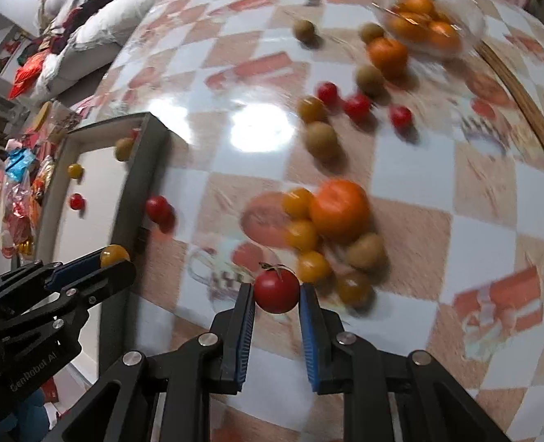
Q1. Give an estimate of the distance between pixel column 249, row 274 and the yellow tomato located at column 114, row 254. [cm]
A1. about 10.0 cm

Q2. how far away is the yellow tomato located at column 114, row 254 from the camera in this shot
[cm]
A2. about 14.5 cm

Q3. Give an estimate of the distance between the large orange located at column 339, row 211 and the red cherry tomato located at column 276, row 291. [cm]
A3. about 6.1 cm

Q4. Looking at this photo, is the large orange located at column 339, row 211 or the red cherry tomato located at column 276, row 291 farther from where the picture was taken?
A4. the large orange

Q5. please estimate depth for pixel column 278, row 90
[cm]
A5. about 21.1 cm

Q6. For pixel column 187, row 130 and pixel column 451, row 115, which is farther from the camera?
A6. pixel column 187, row 130

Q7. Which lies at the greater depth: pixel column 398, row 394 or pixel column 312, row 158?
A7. pixel column 312, row 158

